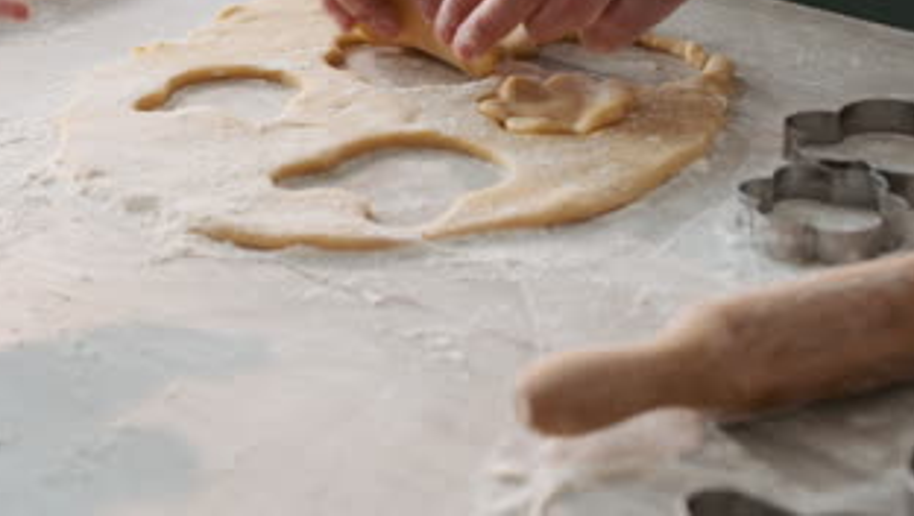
* **depth to the metal cookie cutter near (830, 194):** 1128 millimeters
* **length of the metal cookie cutter near (830, 194):** 75 millimeters
